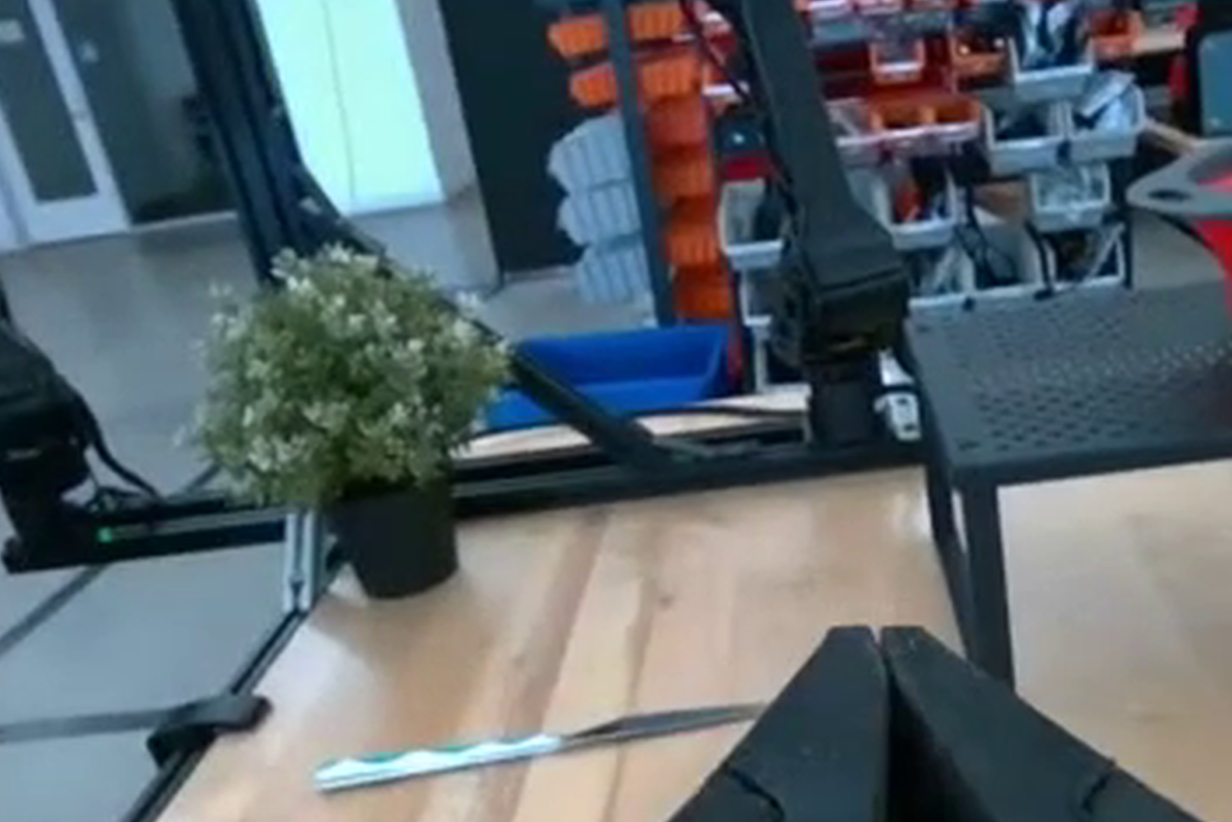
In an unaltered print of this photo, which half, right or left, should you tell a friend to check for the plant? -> left
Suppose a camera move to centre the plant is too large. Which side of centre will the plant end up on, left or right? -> right
